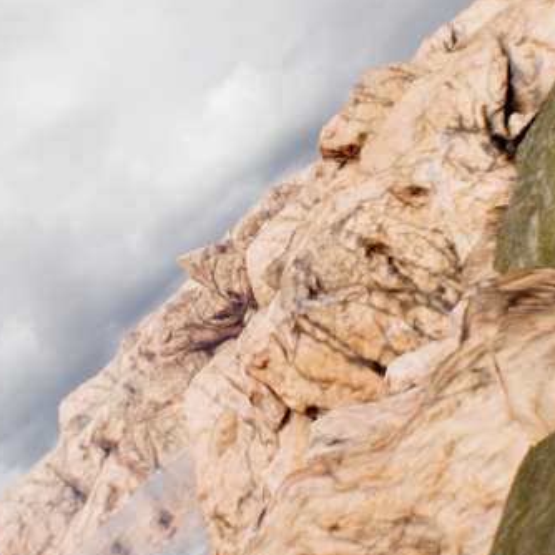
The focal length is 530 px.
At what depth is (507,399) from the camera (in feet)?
65.9

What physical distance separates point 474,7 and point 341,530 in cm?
7313

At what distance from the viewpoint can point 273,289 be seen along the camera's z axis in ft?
210

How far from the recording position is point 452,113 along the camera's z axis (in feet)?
142

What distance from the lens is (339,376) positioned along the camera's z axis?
146ft

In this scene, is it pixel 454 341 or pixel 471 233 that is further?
pixel 471 233

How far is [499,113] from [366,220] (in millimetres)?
13622

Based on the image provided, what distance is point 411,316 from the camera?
40862mm

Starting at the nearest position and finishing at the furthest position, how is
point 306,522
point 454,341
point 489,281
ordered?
point 306,522, point 489,281, point 454,341

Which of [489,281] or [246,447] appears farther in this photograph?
[246,447]

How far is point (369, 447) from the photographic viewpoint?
26110 millimetres

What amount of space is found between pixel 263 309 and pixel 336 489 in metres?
41.8

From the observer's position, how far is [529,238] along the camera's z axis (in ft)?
95.9

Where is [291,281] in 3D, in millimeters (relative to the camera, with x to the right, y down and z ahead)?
(1262, 48, 46182)

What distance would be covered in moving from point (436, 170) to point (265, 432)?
101 feet

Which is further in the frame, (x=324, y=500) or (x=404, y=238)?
(x=404, y=238)

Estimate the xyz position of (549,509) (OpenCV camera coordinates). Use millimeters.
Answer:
(6949, 5769, 14614)

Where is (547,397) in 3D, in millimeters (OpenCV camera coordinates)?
(8757, 3741, 18028)

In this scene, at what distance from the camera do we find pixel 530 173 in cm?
3123

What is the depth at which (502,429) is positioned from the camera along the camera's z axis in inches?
814

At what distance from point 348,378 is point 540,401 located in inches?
1046

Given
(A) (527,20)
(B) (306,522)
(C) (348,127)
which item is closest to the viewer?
(B) (306,522)

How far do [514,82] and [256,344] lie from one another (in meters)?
31.4
